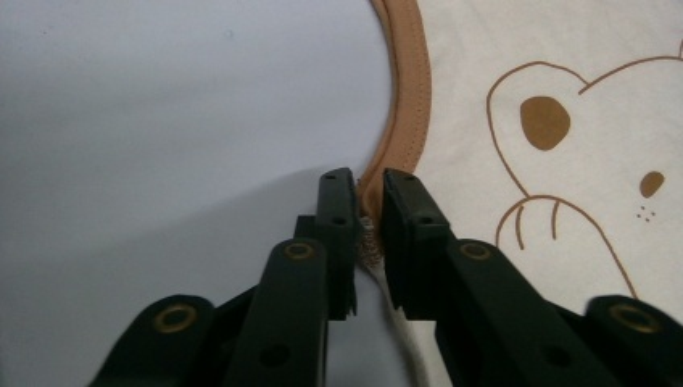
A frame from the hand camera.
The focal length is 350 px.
Operator: Report the depth value at the brown binding at (401, 97). Measure in centimetres.
Robot: around 12.2 centimeters
Operator: Any idea how far the spot at pixel (221, 157) is from the brown binding at (401, 97) (centimetres)?
Robot: around 6.4 centimeters
Operator: Quick one: how much further out is the spot at pixel (524, 100) than the spot at pixel (277, 136) (centimetres)?
Robot: around 2.1 centimeters
Operator: In this picture, how far from the camera is the spot at pixel (651, 220) (centimetres)?
Robot: around 13.1 centimeters
